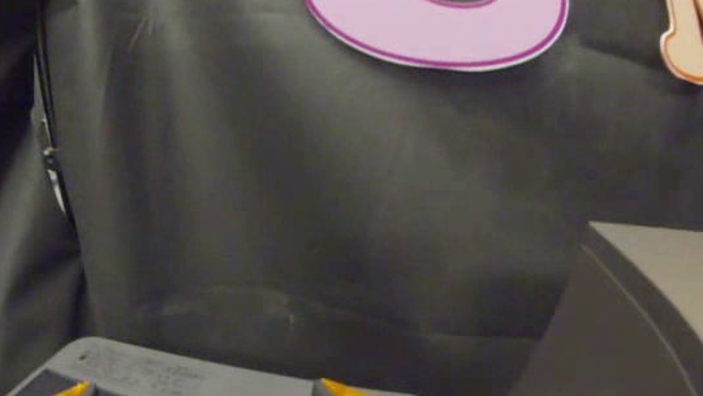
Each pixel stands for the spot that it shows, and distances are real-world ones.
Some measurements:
Give me the direct distance from the spot at 146,140 to the spot at 418,138.
=> The distance is about 0.165 m.
What's the distance to the spot at 405,365 from the camera position?
=> Looks like 0.276 m.
What's the camera depth reading for the spot at 551,73?
=> The camera is 0.208 m from the spot at 551,73.
Guess how far the spot at 146,140 is from the lens.
=> Its depth is about 0.244 m.
Distance from the spot at 535,392 to the spot at 405,365?
=> Somewhere around 0.113 m.
Depth reading at the spot at 535,392?
=> 0.272 m, roughly.
Range to the spot at 237,128?
=> About 0.240 m from the camera.
